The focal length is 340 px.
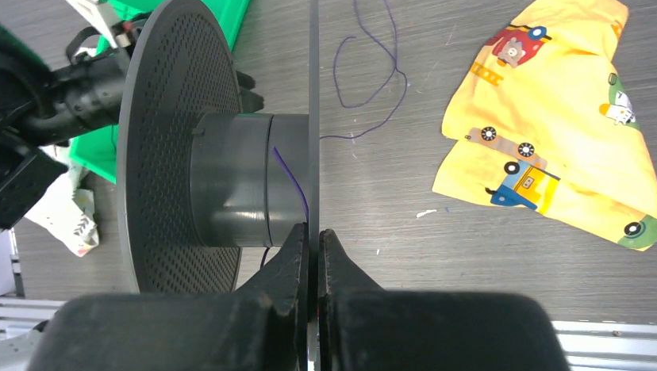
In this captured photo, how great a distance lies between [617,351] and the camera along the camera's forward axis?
44.2cm

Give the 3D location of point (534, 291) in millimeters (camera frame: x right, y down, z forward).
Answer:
(277, 142, 461)

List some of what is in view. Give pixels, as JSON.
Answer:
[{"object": "cable", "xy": [335, 75]}]

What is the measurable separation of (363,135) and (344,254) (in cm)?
40.4

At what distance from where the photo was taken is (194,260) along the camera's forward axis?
0.162 metres

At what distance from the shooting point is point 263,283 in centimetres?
8.4

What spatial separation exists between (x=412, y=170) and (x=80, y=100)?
38.7cm

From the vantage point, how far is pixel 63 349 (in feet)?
0.101

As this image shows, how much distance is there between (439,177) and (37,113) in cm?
44.3

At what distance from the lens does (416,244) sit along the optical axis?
493mm

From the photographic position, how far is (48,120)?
0.940ft

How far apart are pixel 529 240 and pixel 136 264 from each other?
1.568 feet

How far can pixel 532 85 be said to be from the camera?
0.410m

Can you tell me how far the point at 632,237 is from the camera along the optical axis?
0.415 metres

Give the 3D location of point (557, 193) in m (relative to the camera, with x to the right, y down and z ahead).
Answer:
(0.282, 0.009, 0.425)

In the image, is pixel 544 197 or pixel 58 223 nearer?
pixel 544 197

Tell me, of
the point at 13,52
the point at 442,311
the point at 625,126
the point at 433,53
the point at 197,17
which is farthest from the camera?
the point at 433,53

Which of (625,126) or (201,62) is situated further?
(625,126)
